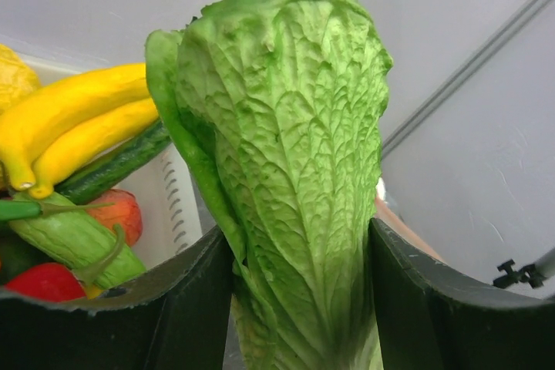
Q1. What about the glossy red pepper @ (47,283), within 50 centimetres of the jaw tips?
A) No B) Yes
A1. B

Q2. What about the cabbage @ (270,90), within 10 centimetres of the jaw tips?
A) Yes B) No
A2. A

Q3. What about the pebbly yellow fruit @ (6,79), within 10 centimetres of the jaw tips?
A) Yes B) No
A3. B

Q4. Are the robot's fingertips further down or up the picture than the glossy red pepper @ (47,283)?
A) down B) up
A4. B

